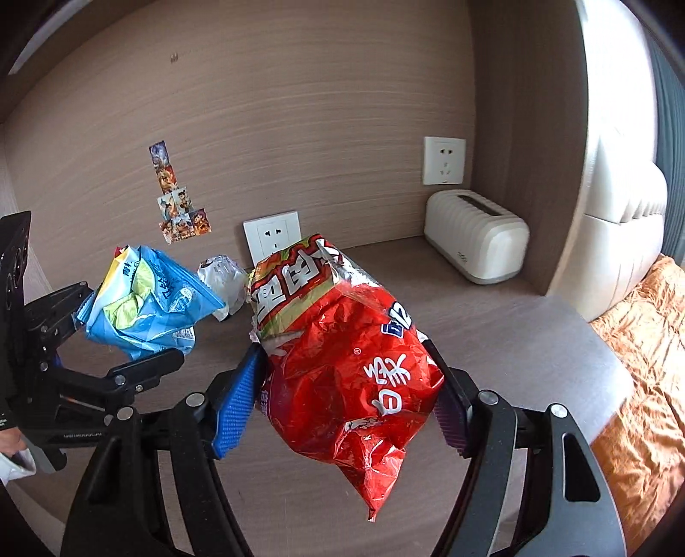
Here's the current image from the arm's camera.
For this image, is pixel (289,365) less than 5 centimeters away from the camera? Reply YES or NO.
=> NO
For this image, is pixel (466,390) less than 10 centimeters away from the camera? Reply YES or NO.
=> YES
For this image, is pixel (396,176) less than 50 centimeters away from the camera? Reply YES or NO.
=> YES
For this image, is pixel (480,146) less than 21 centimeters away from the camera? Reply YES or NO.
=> NO
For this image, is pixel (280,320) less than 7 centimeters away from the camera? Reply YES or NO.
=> NO
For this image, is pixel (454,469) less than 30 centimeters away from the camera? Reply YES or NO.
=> YES
